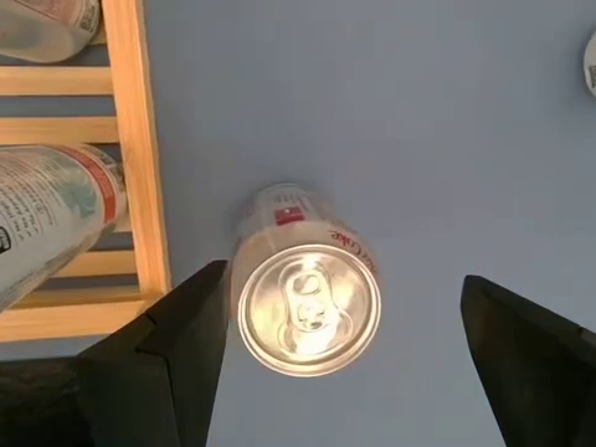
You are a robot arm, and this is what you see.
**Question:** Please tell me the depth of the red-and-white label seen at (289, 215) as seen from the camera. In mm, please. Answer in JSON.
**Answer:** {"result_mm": 169}

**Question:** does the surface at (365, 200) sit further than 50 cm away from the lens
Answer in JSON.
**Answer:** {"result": false}

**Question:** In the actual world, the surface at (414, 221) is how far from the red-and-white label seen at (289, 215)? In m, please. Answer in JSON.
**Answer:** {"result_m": 0.134}

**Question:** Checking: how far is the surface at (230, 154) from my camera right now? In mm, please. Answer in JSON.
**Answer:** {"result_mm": 253}

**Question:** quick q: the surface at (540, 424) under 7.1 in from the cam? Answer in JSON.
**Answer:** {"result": true}

